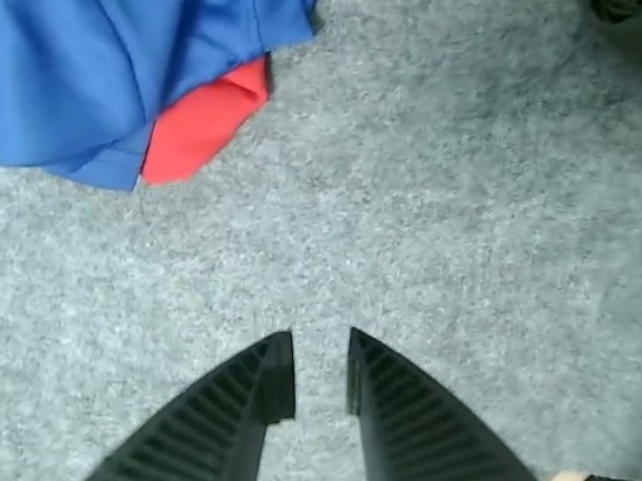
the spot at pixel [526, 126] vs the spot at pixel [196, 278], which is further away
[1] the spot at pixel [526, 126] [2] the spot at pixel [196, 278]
2

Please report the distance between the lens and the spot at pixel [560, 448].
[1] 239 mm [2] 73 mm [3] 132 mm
1

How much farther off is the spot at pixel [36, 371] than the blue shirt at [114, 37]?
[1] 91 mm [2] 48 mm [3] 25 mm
1

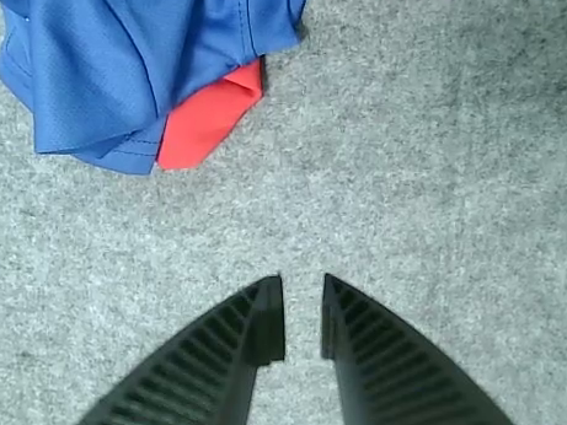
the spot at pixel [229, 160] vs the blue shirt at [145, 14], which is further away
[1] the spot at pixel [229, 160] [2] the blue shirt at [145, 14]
1

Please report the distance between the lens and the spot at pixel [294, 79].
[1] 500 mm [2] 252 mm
2

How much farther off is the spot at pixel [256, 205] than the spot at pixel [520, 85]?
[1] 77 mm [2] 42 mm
2

